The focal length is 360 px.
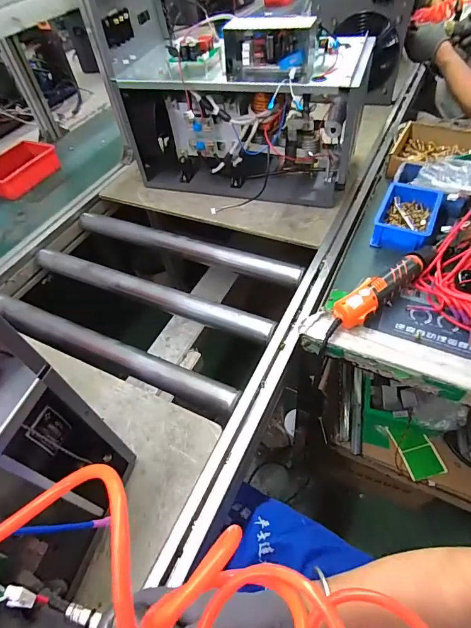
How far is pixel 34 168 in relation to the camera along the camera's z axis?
98.0 centimetres

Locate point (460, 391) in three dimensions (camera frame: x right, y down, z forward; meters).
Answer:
(0.319, 0.109, 0.511)

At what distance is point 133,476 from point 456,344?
1.660 ft

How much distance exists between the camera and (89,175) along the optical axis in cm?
106.6

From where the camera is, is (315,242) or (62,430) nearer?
(62,430)

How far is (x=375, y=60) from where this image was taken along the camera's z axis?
1045mm

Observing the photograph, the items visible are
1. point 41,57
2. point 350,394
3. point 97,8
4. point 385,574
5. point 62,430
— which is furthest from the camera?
point 41,57

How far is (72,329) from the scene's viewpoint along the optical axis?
685 millimetres

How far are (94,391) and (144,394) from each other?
8.4 cm

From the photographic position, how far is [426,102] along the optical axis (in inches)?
58.68

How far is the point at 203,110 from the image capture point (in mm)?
767

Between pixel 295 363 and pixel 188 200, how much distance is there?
0.599 meters

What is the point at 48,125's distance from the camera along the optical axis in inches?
43.92

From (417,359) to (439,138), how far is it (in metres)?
0.627

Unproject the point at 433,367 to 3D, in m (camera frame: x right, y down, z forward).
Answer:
(0.289, 0.078, 0.526)

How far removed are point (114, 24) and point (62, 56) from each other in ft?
2.684

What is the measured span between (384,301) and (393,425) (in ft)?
1.336

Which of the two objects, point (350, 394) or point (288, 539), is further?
point (350, 394)

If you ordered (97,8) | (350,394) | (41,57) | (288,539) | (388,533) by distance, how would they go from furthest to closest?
(41,57) → (388,533) → (350,394) → (97,8) → (288,539)

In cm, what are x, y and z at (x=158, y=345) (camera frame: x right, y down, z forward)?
(-19.1, 7.7, 89.4)

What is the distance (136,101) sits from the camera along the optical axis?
31.26 inches

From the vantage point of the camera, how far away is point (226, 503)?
48.1 cm

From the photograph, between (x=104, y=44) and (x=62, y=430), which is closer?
(x=62, y=430)
